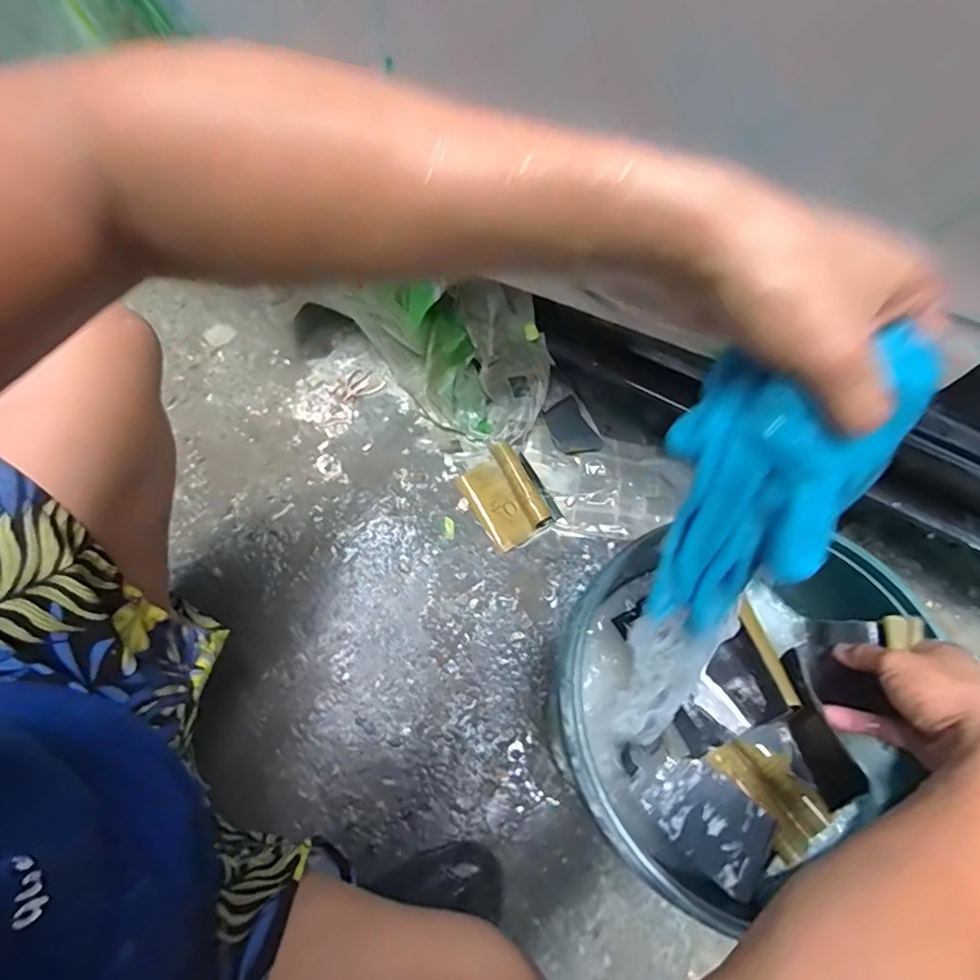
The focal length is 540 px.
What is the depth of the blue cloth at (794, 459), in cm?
30.3
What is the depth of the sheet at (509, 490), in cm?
80.4
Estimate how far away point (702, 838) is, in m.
0.446
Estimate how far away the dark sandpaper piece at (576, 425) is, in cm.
87.1
